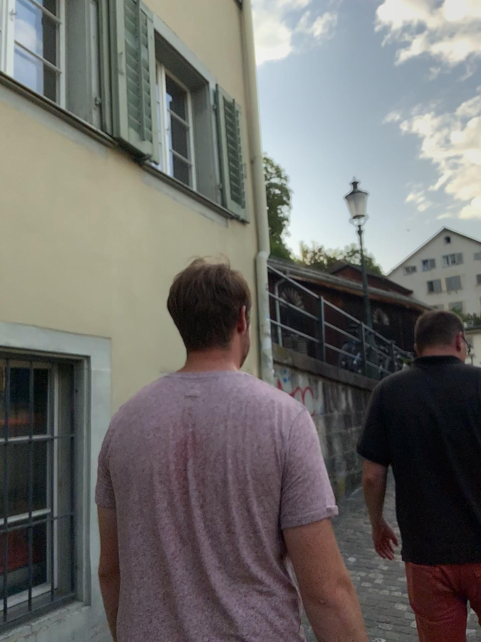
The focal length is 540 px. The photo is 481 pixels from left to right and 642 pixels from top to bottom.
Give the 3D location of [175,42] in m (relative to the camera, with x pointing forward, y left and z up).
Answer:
(4.38, 0.54, 2.24)

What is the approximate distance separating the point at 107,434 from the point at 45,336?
1811mm

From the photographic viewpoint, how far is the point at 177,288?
1.18 m

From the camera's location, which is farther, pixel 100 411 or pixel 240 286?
pixel 100 411

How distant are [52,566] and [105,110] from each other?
8.94 ft

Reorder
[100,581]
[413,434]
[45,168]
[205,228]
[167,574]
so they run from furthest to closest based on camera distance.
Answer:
1. [205,228]
2. [45,168]
3. [413,434]
4. [100,581]
5. [167,574]

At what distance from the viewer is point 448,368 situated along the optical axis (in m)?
1.90

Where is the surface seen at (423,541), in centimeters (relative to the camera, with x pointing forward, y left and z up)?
(175, -59, -72)

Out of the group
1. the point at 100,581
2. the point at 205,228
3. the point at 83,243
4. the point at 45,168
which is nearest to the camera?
the point at 100,581

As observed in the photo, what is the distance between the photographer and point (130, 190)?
3.63m

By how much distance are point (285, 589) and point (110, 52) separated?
11.3 feet

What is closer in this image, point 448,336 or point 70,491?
point 448,336

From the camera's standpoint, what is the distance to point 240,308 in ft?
4.05

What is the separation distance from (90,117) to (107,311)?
124 cm

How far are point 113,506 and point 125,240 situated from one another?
105 inches

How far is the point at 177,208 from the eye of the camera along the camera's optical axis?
416 centimetres

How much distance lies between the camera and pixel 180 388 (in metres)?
1.10

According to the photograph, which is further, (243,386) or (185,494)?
(243,386)

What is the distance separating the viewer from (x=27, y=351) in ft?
9.41

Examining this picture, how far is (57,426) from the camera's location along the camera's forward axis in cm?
310

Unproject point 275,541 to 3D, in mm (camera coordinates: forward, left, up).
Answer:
(1021, -64, -420)

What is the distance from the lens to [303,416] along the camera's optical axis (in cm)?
111

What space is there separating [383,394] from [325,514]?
3.19 feet
